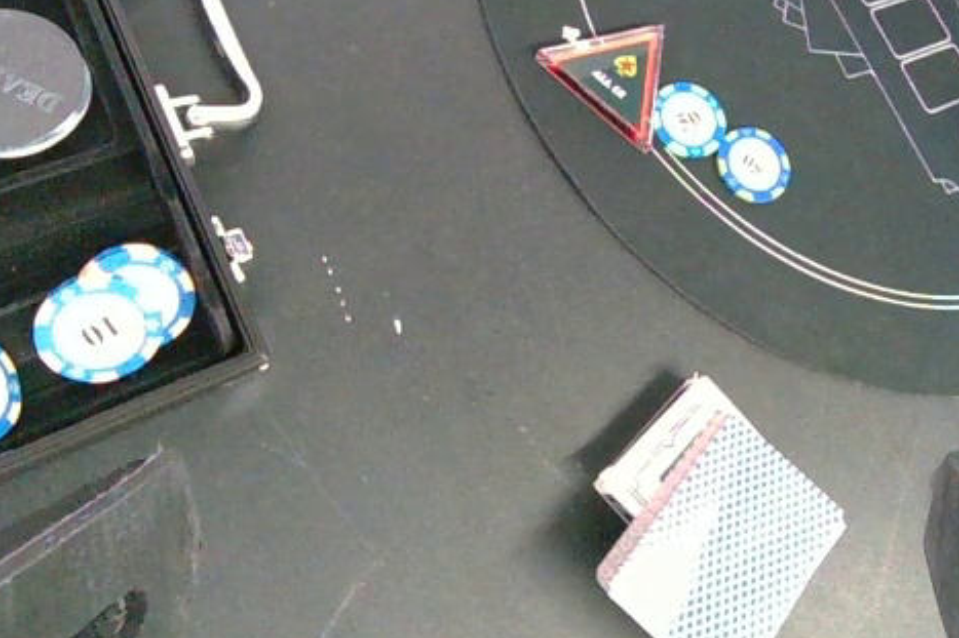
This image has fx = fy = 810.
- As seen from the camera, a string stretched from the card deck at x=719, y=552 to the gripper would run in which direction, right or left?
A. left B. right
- A. left
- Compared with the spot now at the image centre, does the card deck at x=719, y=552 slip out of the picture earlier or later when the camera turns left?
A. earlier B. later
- A. earlier
